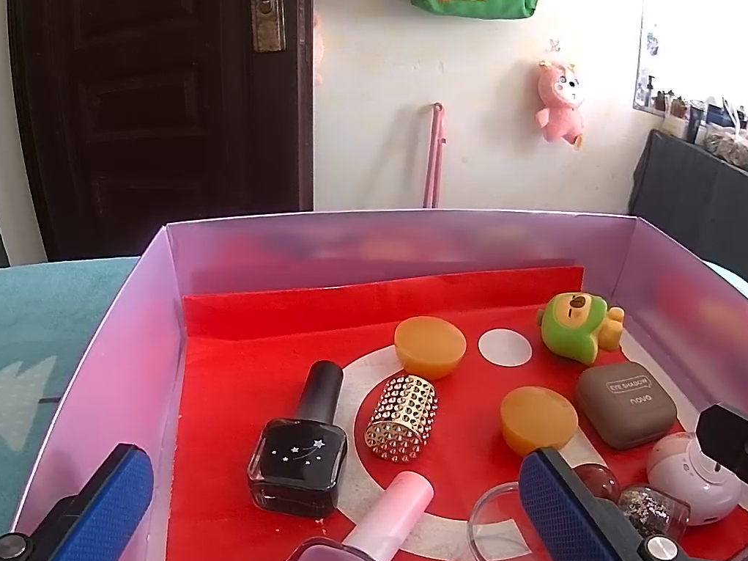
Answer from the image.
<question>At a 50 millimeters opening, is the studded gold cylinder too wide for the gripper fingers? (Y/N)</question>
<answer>N</answer>
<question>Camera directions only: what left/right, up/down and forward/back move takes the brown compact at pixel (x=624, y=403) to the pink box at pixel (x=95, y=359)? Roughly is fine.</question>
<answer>220 millimeters left / 26 millimeters up / 42 millimeters back</answer>
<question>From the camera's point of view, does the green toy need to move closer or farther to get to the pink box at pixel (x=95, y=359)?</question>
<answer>closer</answer>
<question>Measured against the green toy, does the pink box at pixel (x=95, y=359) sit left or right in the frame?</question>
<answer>left</answer>
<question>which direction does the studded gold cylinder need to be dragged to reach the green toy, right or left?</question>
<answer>right</answer>
